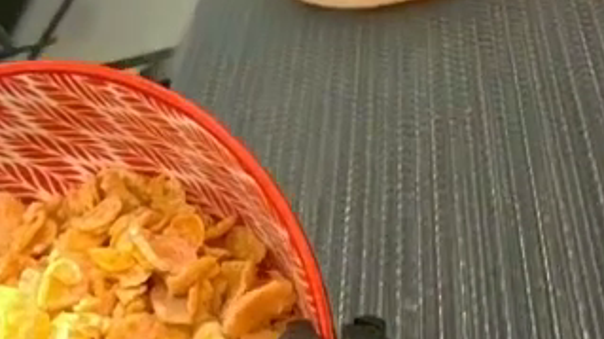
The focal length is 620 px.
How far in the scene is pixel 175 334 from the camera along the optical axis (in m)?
0.125

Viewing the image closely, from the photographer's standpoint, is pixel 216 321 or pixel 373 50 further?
pixel 373 50

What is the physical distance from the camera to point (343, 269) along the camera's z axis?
8.94 inches

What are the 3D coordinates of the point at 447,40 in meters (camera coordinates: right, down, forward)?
(0.067, -0.059, 0.296)

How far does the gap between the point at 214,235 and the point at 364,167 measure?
0.435ft

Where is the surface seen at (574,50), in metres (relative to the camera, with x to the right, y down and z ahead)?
(0.111, -0.048, 0.264)

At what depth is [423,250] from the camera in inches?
8.73

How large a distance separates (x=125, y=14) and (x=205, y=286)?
2.320 meters

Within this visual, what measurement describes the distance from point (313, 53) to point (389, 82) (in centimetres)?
5.3

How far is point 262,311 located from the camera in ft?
0.402

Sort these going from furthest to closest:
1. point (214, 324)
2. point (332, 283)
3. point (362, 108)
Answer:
point (362, 108), point (332, 283), point (214, 324)

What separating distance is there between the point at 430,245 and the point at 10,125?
146mm

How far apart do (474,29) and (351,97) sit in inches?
2.53

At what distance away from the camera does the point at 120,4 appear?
2.352m

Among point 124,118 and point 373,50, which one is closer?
point 124,118

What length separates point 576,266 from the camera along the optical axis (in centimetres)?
19.9

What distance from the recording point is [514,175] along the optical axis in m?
0.231

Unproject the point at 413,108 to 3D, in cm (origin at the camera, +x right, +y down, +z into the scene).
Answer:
(4.8, -2.6, 27.3)

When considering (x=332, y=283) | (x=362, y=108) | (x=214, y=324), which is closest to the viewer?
(x=214, y=324)

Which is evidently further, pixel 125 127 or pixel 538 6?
pixel 538 6

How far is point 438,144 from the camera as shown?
0.834 ft

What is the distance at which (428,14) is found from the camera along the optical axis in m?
0.314
